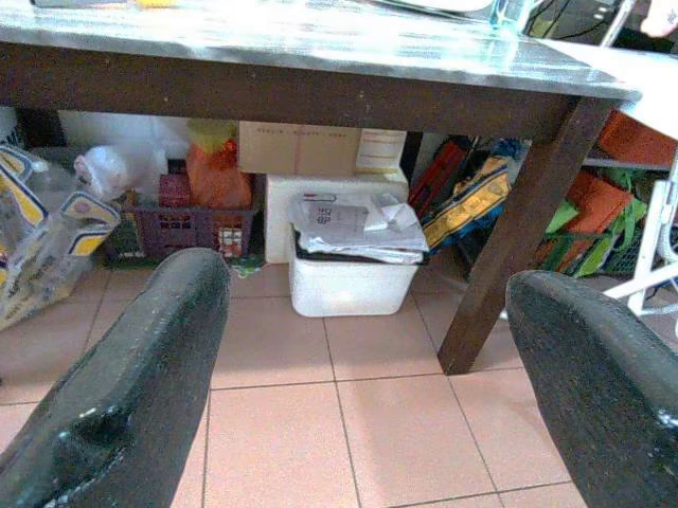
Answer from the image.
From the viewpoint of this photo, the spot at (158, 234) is 43.6 in away.
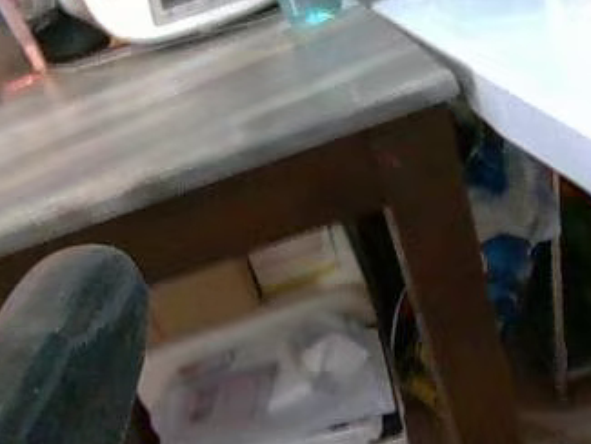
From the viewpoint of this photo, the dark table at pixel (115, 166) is 21.7 in away.
